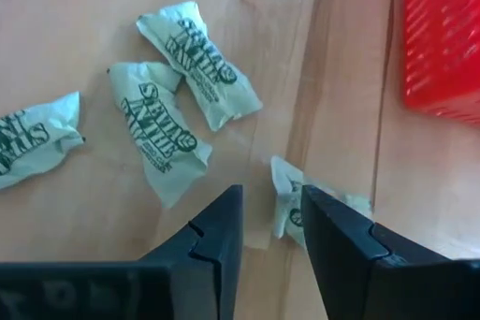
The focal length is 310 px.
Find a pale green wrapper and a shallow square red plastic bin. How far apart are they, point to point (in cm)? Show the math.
Pale green wrapper: pixel (32, 136), depth ≈ 9.8 cm
Shallow square red plastic bin: pixel (477, 62), depth ≈ 10.7 cm
Gap across the image ≈ 15.4 cm
Depth gap = 10.7 - 9.8 = 0.9 cm
Straight-line distance = sqrt(gap across the image^2 + depth gap^2) = sqrt(15.4^2 + 0.9^2) = 15.4 cm
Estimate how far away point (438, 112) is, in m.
0.14
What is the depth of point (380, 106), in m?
0.15
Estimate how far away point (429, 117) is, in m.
0.15
